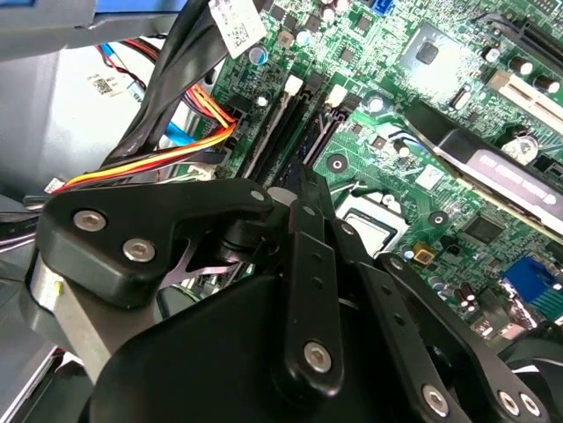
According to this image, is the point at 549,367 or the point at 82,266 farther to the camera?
the point at 549,367

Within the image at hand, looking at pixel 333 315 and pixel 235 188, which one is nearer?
pixel 333 315

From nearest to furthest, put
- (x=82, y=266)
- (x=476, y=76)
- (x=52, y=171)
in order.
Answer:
(x=82, y=266)
(x=476, y=76)
(x=52, y=171)

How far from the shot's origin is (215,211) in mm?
100

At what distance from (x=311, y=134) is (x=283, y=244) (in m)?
0.098

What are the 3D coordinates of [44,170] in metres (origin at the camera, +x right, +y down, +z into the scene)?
(-0.160, -0.026, 0.234)

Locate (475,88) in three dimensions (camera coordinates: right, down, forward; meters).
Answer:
(0.100, -0.062, 0.178)

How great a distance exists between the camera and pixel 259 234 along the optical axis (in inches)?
4.43

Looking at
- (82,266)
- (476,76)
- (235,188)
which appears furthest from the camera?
(476,76)

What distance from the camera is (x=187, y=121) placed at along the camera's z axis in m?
0.198

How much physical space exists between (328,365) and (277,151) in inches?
5.61

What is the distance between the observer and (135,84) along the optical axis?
0.147 meters

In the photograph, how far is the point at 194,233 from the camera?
99mm

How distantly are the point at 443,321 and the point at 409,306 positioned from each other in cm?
1.1

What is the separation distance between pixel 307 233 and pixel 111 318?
61 mm

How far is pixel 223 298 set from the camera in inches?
3.06

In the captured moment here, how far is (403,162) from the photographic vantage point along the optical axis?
199mm

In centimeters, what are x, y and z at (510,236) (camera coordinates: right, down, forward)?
(14.8, 1.8, 22.1)

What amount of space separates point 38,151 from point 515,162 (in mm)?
267

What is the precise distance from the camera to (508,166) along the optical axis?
0.411 feet

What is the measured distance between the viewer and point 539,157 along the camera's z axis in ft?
0.627

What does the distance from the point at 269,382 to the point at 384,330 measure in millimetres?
31

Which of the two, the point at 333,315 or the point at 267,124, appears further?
the point at 267,124
